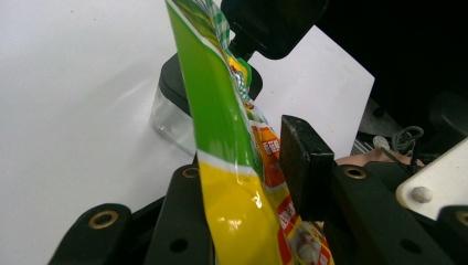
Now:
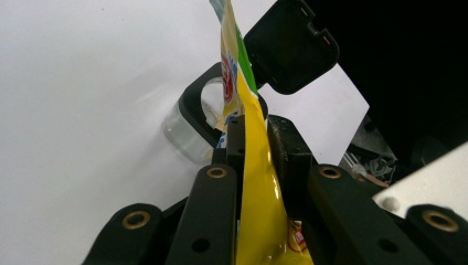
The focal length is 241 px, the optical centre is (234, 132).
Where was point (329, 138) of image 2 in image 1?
[338, 115]
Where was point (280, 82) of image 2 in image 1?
[270, 46]
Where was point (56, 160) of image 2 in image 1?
[33, 171]
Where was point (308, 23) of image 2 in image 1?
out of view
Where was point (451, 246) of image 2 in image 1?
on the gripper
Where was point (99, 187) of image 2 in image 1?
[86, 195]
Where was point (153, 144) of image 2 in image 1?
[143, 141]
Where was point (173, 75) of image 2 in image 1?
[157, 68]
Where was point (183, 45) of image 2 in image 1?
[163, 38]
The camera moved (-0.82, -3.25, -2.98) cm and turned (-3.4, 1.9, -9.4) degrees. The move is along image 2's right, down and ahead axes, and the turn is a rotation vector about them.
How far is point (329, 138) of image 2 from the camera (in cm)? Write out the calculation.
In image 1: (338, 115)
Lens distortion: small
With the camera's turn undone = (338, 115) rotated by (3.4, -1.9, 9.4) degrees = (332, 117)
Disparity in y = 117 - 138 = -21 px
Pixels from centre = 117 - 132 = -15 px
Depth = (focal length · move down - pixels from centre · move ahead) / disparity = (241 · (-3.25) - (-15) · (-2.98)) / (-21) = (-783.25 - 44.7) / (-21) = -827.95 / (-21) = 39.4 cm
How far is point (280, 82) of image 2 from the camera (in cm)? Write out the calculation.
In image 1: (270, 46)
Lens distortion: small
With the camera's turn undone = (270, 46) rotated by (3.4, -1.9, 9.4) degrees = (278, 37)
Disparity in y = 37 - 82 = -45 px
Pixels from centre = 37 - 132 = -95 px
Depth = (focal length · move down - pixels from centre · move ahead) / disparity = (241 · (-3.25) - (-95) · (-2.98)) / (-45) = (-783.25 - 283.1) / (-45) = -1066.35 / (-45) = 23.7 cm
